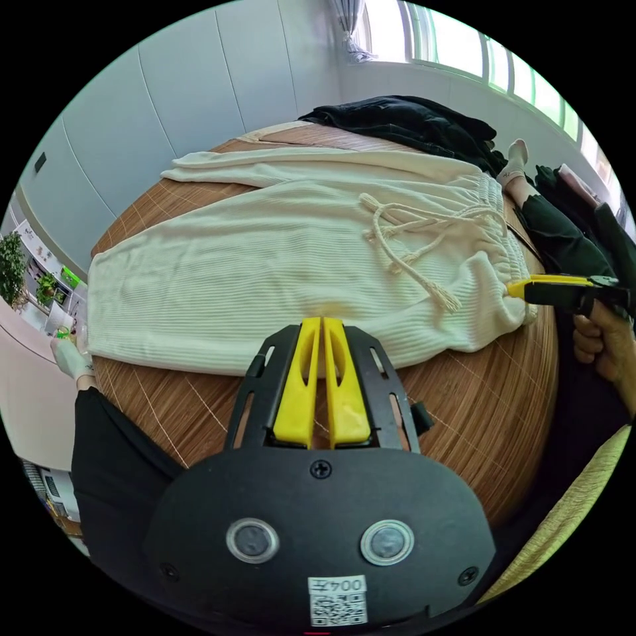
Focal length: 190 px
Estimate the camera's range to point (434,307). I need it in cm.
19.1 cm

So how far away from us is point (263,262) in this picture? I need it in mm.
259 mm

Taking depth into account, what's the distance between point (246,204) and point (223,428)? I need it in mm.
383 mm

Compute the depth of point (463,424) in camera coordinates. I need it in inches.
6.7 in

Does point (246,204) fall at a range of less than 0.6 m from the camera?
Yes

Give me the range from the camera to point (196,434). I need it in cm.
17.9 cm

